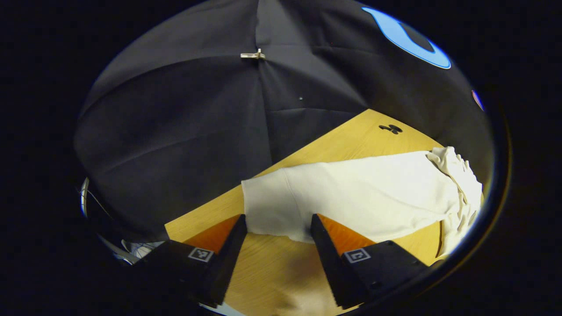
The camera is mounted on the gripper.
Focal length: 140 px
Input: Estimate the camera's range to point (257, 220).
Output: I'd estimate 14.7 centimeters.
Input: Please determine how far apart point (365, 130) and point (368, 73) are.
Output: ~29.6 centimeters
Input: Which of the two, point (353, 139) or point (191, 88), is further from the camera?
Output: I'd go with point (191, 88).
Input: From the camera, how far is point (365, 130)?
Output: Looks like 33.5 centimeters.
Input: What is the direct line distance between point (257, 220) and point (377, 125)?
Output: Somewhere around 45.7 centimeters.
